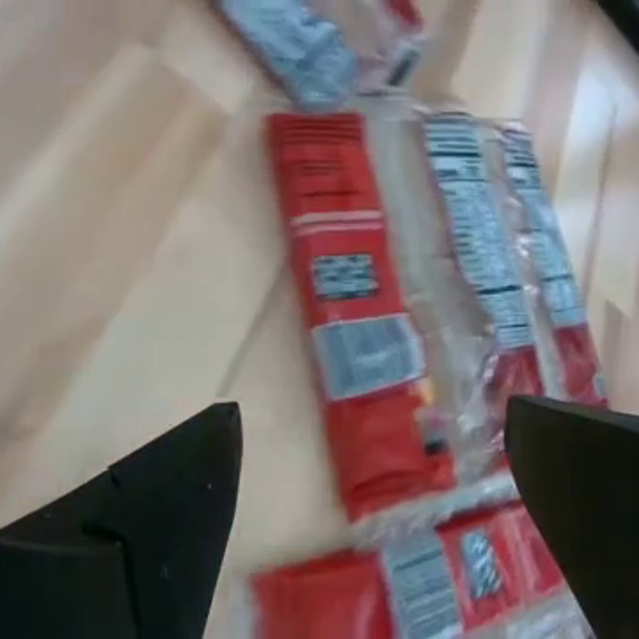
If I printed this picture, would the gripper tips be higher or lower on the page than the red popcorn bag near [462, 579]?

higher

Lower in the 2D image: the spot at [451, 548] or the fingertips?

the spot at [451, 548]

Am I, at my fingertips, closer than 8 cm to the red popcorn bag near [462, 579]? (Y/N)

N

